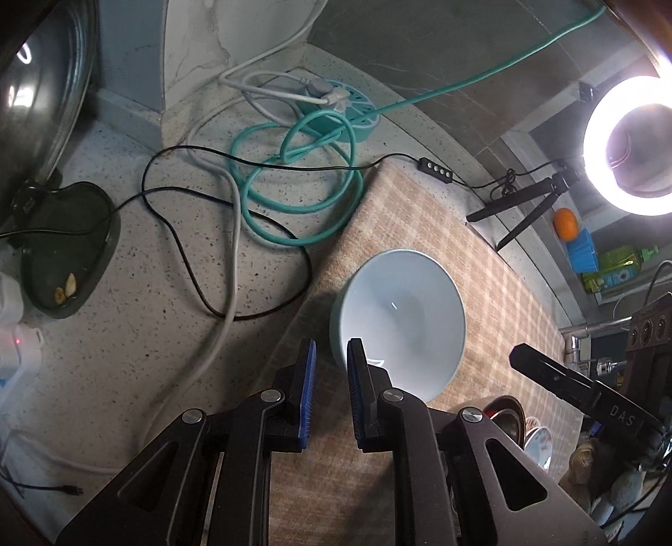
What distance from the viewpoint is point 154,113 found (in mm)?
171

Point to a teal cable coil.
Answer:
(294, 202)

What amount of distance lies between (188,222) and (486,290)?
0.356 m

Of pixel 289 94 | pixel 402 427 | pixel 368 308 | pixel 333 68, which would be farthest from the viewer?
pixel 333 68

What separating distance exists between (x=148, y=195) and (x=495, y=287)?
0.436 metres

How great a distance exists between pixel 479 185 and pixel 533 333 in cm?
28.4

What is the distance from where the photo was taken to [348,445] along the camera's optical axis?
0.182 meters

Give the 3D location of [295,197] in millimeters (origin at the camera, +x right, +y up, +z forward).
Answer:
(-38, 86, 260)

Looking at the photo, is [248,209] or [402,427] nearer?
[402,427]

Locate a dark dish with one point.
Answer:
(63, 252)

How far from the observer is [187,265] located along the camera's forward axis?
7.44 inches

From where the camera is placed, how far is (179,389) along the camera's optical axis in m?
0.169

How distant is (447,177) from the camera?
0.369m

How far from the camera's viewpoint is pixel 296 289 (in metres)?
0.233

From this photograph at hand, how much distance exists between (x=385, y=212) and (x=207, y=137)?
8.54 inches

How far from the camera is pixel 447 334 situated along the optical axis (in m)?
0.184

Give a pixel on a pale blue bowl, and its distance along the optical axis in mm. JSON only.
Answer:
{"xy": [399, 319], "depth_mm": 183}

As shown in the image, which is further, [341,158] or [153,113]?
[341,158]

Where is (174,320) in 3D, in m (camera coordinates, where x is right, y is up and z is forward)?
(-0.130, -0.034, 0.183)

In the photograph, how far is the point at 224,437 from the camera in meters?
0.064
